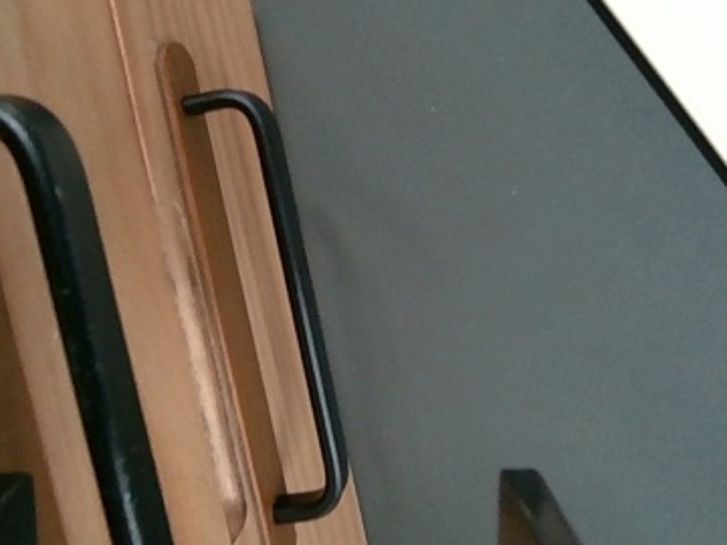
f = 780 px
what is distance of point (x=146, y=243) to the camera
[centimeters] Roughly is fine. 25 cm
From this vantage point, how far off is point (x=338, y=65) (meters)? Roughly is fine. 0.40 m
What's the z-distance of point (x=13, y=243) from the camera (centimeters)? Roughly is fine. 17 cm
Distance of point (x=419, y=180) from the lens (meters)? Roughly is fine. 0.41 m
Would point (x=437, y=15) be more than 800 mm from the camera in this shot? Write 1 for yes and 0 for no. 0
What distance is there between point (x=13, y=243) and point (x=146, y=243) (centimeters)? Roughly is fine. 7 cm
